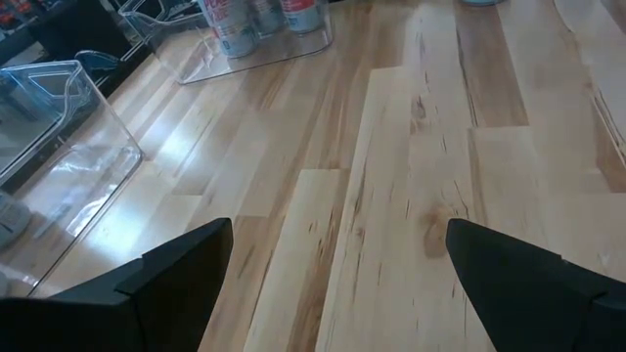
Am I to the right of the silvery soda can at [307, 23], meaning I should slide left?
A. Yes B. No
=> A
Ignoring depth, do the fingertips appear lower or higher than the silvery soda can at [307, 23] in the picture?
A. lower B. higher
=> A
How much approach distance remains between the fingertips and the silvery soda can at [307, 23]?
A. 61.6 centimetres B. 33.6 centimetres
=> B
